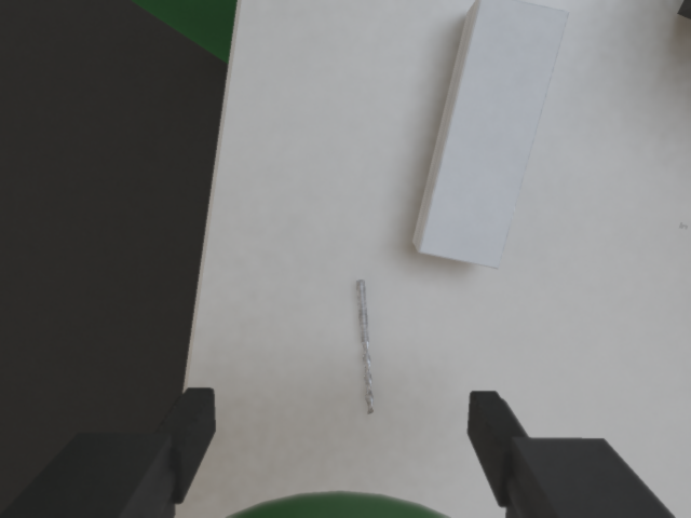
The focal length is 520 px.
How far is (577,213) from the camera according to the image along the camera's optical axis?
0.192 meters

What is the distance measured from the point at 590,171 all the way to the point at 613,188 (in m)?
0.011

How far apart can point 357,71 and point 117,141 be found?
819mm

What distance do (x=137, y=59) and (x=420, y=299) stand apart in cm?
83.4

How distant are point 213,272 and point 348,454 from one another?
0.094m

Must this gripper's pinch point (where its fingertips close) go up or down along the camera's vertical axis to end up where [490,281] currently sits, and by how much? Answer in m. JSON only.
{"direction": "up", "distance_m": 0.034}

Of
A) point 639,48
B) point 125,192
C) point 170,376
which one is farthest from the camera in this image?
point 170,376

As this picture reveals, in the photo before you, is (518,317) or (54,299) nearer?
(518,317)

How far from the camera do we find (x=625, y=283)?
0.197 metres

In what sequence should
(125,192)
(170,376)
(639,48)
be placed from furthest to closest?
(170,376) > (125,192) > (639,48)

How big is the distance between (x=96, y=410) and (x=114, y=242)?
1.095ft

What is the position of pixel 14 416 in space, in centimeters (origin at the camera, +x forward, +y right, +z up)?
(100.1, -63.9, -30.3)

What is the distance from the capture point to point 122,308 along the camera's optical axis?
3.113 ft

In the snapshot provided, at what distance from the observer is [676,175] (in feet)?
0.618

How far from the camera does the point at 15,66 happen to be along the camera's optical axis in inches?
34.28

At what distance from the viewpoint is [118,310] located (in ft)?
3.117

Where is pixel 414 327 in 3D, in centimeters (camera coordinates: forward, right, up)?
(20.4, 2.7, -2.7)

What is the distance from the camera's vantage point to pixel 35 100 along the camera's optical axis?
0.881 meters

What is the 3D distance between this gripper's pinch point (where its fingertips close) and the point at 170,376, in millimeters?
907

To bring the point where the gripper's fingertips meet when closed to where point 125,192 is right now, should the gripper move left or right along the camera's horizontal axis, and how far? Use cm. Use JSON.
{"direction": "left", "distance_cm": 38.3}

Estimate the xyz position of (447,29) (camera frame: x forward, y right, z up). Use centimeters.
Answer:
(18.1, 3.6, 8.0)

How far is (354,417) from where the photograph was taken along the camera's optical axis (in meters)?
0.212

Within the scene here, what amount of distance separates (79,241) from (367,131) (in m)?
0.882

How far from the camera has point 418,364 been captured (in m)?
0.206

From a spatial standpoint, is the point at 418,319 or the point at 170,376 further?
the point at 170,376

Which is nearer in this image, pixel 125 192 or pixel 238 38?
pixel 238 38

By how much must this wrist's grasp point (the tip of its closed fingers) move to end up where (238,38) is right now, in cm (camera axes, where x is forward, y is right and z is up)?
(3.9, -3.7, 12.1)
